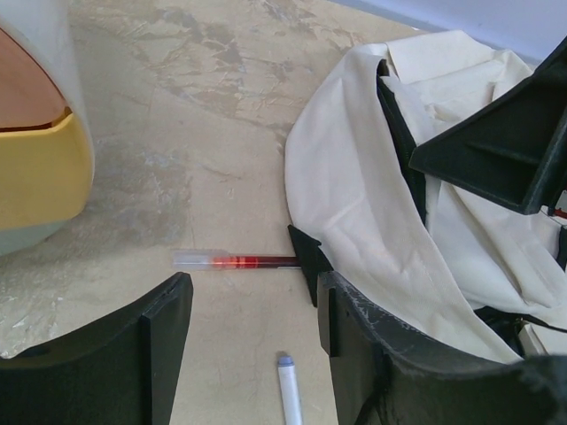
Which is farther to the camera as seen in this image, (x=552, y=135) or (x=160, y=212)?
(x=160, y=212)

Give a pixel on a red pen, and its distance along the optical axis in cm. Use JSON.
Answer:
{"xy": [239, 261], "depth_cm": 30.3}

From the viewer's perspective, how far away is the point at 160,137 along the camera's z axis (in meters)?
0.309

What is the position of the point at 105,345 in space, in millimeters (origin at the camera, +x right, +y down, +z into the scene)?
(-36, 27, 75)

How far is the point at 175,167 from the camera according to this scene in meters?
0.306

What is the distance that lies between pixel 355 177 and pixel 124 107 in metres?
0.192

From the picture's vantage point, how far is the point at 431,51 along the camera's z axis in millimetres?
450

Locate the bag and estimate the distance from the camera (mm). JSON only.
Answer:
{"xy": [350, 195], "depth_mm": 288}

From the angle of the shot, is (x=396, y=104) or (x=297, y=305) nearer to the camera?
(x=396, y=104)

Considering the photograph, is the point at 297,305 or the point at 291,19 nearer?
the point at 297,305

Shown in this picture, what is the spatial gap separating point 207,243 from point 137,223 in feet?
0.177

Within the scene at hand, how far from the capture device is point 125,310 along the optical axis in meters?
0.101

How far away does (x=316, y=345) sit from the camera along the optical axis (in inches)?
12.19

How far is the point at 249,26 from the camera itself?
385mm

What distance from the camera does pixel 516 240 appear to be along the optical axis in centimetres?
35.7

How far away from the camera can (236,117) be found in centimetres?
34.5

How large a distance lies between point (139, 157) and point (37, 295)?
121mm

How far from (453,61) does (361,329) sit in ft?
1.545

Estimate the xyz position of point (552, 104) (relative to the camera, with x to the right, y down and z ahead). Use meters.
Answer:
(0.125, -0.050, 0.177)
